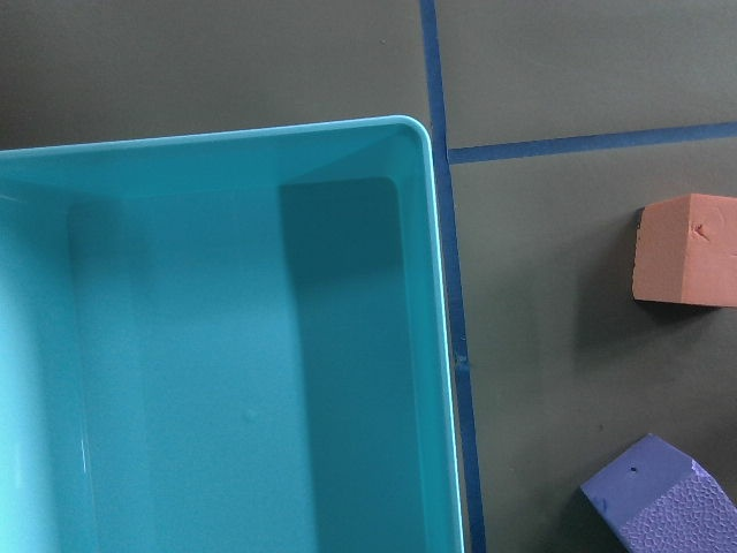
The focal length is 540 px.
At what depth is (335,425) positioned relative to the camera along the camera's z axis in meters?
0.355

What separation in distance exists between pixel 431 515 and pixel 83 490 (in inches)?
9.00

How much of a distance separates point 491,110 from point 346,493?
27.1 centimetres

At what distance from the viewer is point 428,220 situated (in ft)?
0.838

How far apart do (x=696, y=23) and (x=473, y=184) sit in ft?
0.596

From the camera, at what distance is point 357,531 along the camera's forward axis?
0.357 metres

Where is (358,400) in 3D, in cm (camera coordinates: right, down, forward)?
(-0.7, 8.0, 35.5)

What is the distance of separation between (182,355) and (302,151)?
0.163 m

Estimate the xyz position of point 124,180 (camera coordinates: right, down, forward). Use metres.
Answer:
(-0.140, -0.057, 0.308)

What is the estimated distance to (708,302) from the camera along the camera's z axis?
29.7cm

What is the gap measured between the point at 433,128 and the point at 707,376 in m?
0.246

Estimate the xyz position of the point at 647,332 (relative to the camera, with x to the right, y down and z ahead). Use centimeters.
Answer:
(18.5, 3.5, 35.5)

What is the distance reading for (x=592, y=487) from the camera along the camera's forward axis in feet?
1.147

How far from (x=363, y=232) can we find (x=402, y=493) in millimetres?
176

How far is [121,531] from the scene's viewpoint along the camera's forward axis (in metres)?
0.357

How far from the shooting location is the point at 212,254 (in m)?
0.353

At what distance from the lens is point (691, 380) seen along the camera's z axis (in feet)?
1.168

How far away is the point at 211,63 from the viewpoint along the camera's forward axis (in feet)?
1.156
